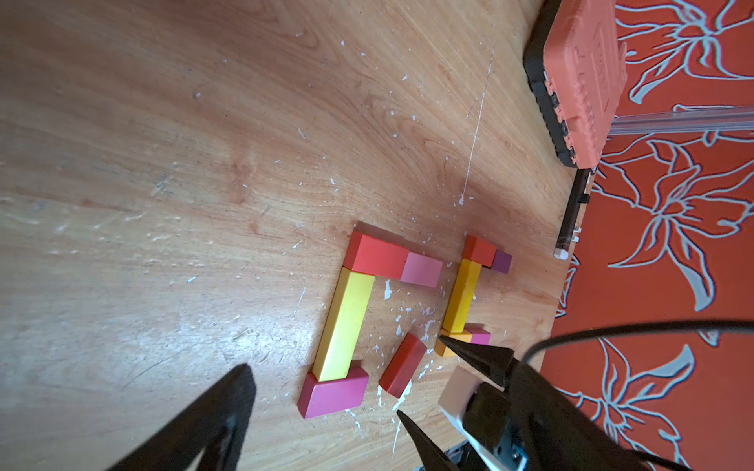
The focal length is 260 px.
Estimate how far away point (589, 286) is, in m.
0.705
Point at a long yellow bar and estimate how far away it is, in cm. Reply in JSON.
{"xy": [344, 326], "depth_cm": 22.3}
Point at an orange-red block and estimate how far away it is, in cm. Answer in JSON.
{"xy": [378, 256], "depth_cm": 23.3}
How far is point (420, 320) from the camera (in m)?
0.313
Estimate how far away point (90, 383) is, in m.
0.138
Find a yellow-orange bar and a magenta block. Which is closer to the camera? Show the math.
Yellow-orange bar: at (461, 296), depth: about 33.5 cm
Magenta block: at (332, 391), depth: about 22.6 cm
Depths: 22.6 < 33.5
Closer to the camera: magenta block
